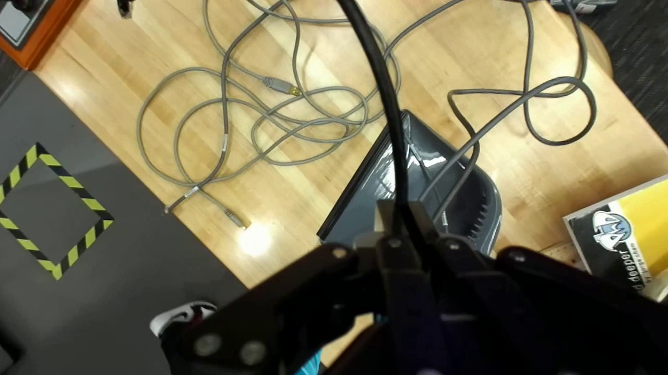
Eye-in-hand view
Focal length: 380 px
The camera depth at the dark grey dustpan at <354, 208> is 57 cm.
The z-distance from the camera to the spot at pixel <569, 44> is 50 cm.
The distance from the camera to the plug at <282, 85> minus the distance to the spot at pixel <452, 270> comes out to 43 cm.
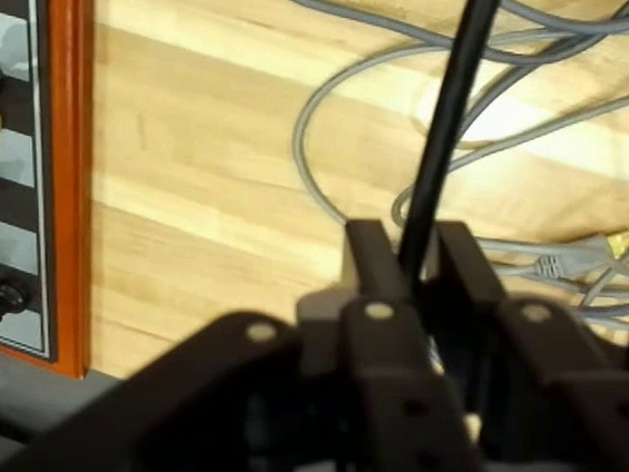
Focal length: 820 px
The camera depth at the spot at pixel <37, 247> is 53 cm.
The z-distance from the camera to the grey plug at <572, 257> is 45 cm.
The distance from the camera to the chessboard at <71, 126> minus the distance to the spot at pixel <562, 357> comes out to 36 cm.
